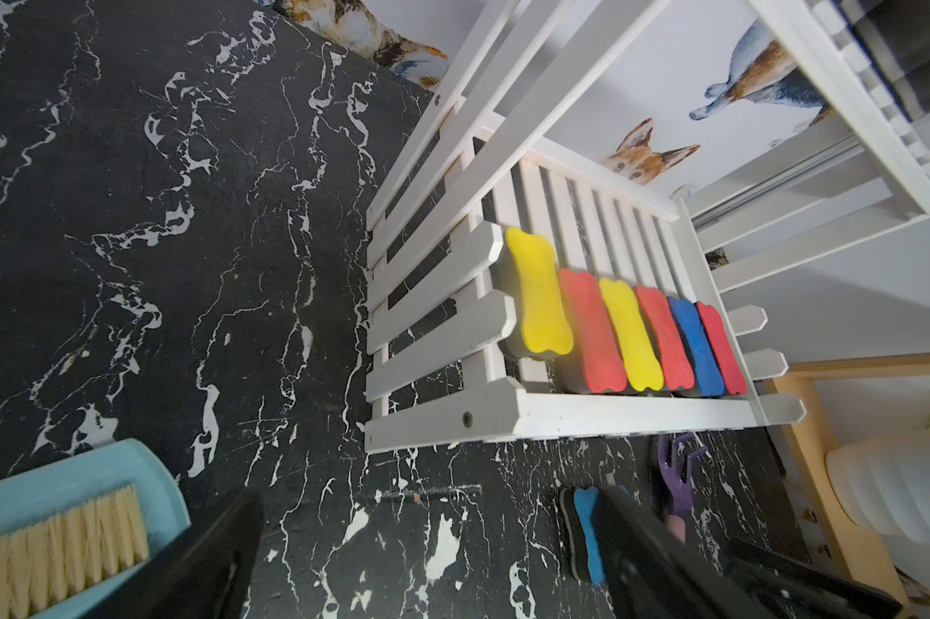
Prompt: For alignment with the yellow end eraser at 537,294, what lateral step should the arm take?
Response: 0.058 m right

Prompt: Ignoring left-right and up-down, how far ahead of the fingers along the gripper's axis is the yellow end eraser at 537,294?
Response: 0.110 m

